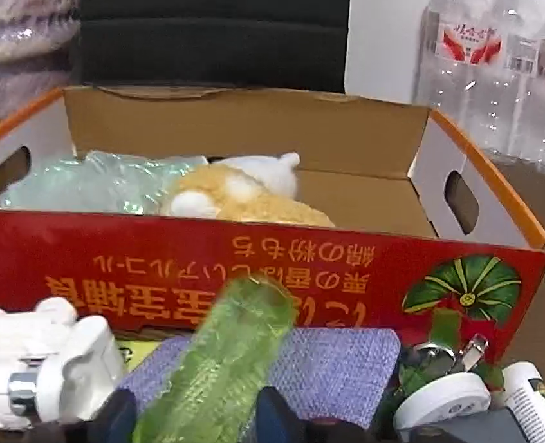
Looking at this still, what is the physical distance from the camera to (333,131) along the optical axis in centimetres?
39.4

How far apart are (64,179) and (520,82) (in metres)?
0.449

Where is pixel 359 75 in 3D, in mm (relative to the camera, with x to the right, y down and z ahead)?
(101, -165, 520)

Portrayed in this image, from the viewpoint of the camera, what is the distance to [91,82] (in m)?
0.433

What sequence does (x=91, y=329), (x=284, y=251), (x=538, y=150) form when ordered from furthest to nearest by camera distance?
1. (x=538, y=150)
2. (x=284, y=251)
3. (x=91, y=329)

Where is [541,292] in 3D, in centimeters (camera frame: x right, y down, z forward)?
(18.5, 4.0, 28.7)

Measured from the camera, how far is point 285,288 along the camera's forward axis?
0.203 meters

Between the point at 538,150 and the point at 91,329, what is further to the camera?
the point at 538,150

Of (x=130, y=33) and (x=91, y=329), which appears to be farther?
(x=130, y=33)

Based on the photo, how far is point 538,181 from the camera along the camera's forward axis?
46.7cm

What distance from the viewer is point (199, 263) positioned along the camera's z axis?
199 mm

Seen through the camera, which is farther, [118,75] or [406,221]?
[118,75]

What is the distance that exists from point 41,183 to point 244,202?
5.07 inches

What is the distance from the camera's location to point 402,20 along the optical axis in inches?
18.90

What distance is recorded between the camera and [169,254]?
19.7 centimetres

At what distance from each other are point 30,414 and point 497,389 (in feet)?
0.581

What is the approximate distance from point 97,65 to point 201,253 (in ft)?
1.034

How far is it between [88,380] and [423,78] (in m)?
0.454

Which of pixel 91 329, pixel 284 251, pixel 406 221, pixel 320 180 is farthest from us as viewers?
pixel 320 180

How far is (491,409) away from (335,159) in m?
0.272

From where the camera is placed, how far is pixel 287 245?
0.192 m

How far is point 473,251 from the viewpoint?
0.189 meters

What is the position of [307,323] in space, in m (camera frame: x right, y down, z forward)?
(0.017, 0.046, 0.215)
